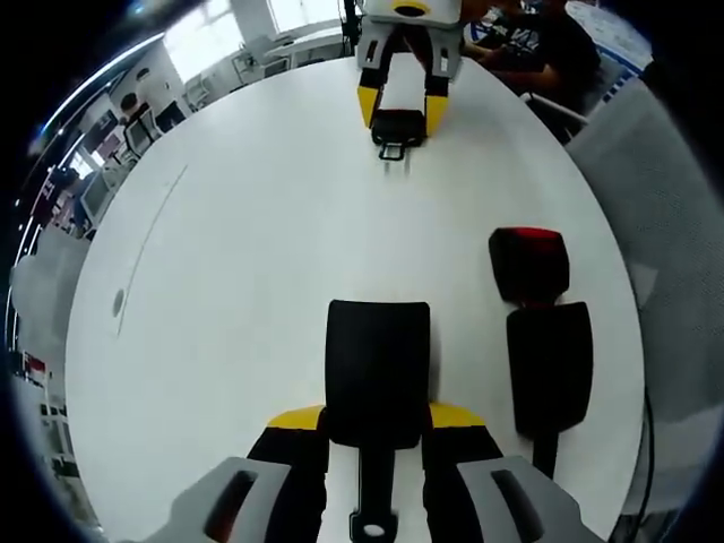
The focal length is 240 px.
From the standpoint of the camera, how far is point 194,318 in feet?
0.541

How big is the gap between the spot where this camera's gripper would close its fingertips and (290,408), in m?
0.061

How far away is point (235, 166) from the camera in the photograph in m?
0.236

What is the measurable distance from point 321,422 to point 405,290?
96 mm

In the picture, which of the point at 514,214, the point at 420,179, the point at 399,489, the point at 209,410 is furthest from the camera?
the point at 420,179

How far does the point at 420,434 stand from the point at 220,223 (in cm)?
24.4

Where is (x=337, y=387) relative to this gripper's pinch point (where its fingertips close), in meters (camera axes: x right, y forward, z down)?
(-0.019, -0.015, -0.014)

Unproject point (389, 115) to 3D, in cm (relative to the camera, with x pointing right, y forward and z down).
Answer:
(1.7, 19.7, -17.3)

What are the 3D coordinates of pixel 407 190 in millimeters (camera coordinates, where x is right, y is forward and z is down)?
(29, 185, -80)

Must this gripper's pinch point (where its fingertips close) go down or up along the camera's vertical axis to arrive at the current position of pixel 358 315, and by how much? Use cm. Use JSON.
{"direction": "up", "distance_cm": 4.6}

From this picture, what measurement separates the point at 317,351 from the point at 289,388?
0.032 metres

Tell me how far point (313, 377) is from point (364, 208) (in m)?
0.129

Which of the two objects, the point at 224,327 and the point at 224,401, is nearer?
the point at 224,401

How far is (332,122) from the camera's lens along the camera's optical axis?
243 mm

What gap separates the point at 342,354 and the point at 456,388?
73 mm

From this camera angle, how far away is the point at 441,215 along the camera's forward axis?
6.78 inches

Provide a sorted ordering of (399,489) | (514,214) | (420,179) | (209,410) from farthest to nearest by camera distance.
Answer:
(420,179), (514,214), (209,410), (399,489)

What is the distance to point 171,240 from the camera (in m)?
0.207

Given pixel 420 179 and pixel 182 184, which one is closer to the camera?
pixel 420 179

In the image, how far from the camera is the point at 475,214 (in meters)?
0.170

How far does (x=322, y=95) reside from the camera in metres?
0.286

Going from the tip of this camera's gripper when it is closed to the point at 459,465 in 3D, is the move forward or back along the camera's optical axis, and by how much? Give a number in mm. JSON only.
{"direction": "back", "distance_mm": 63}

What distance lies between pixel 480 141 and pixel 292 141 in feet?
0.699

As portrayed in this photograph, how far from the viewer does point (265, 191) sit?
8.13 inches

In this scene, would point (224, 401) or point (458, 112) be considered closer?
point (224, 401)

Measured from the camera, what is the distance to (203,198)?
0.223 meters

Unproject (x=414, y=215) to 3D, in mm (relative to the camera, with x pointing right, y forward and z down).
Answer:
(32, 175, -55)
